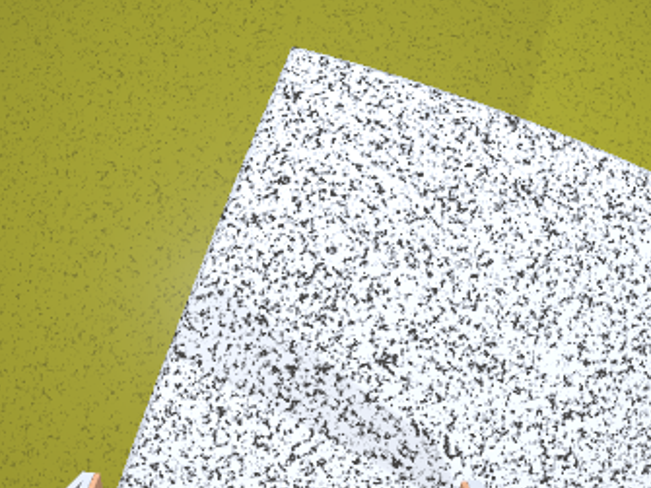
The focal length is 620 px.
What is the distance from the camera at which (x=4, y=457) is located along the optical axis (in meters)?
0.796

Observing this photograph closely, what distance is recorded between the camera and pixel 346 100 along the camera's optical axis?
17.1 centimetres

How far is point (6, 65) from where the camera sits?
0.967m

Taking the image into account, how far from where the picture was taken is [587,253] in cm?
15.8

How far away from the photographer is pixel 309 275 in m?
0.159

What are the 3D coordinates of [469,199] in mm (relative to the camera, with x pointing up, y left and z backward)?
(12, -38, -163)

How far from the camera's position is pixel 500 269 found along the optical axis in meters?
0.158

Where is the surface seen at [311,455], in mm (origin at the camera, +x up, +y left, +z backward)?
(-52, 3, -147)

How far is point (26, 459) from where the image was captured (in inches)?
31.28

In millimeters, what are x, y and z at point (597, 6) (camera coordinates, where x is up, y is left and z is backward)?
(414, -468, -958)

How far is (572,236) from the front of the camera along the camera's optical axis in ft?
0.523

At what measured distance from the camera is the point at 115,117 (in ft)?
3.041

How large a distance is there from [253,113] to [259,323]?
0.797 meters
